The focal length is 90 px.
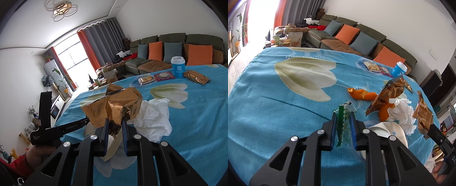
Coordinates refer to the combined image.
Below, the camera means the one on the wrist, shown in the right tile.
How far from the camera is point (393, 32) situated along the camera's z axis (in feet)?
3.83

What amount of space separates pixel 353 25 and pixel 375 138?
2112mm

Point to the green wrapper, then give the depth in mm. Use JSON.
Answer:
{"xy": [341, 121], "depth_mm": 113}

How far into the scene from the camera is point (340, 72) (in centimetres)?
21.7

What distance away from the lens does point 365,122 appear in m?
0.15

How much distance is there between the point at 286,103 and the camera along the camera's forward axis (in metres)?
0.12

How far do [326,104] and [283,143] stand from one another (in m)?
0.09

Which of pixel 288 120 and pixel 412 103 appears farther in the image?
pixel 412 103

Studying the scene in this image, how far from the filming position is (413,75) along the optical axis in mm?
1199

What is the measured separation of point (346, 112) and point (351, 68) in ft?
0.54

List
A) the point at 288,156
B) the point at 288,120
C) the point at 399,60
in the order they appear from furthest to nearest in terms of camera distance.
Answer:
the point at 399,60 > the point at 288,120 > the point at 288,156

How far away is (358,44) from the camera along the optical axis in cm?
134.4

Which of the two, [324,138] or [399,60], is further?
[399,60]

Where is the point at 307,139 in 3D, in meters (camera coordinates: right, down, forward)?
(-0.032, 0.042, 0.066)

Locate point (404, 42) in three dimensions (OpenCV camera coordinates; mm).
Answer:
(1129, -912, 1115)

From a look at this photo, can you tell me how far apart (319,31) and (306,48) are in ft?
6.38

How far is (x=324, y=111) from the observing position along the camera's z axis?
0.441ft

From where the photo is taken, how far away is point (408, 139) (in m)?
0.15
